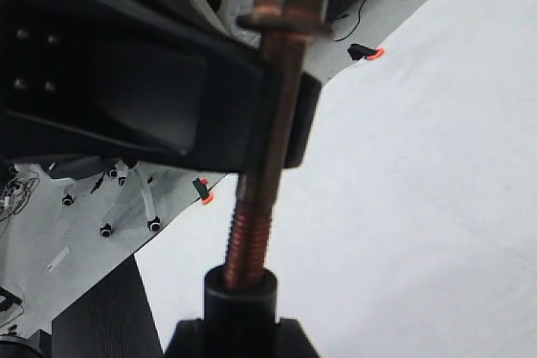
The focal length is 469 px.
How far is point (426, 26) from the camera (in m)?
0.594
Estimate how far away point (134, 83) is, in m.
0.093
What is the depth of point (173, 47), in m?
0.089
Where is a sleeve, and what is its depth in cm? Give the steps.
Pixel: (239, 337)
Opposite edges: (204, 340), (275, 343)
Size in pixels = sqrt((275 - 204)^2 + (343 - 340)^2) = 71 px
Real size: about 1.6 cm
Depth = focal length * real size / size in pixels = 469 * 1.6 / 71 = 10.6 cm
